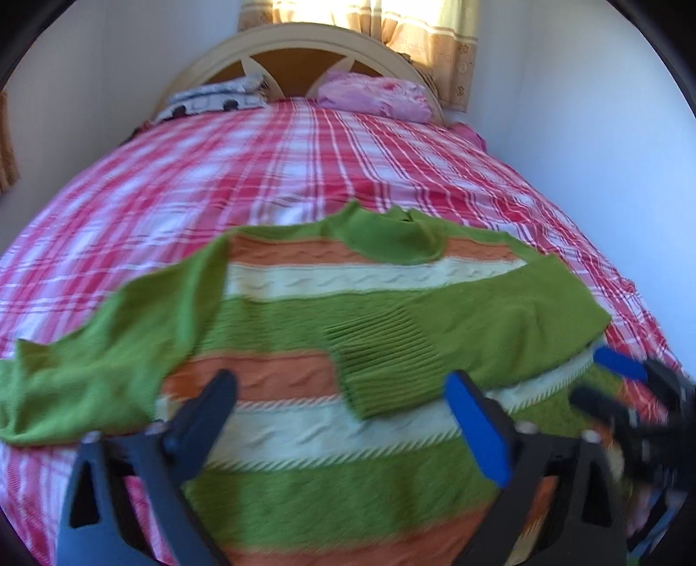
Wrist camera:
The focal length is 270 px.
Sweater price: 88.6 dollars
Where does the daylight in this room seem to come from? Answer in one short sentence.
It seems to come through the curtains behind the bed.

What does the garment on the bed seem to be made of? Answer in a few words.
Knitted yarn

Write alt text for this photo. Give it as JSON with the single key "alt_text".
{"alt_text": "A striped sweater laid out on a plaid bed, with one sleeve folded across the front and gripper fingers in the foreground."}

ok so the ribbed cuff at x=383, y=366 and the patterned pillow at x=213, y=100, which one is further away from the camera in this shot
patterned pillow

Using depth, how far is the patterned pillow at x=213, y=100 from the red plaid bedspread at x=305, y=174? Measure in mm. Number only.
1100

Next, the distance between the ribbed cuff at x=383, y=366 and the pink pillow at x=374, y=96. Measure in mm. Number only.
1293

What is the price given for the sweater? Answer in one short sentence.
The sweater's price is 88.6 dollars.

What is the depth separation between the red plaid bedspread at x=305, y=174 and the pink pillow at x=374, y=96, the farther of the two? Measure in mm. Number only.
581

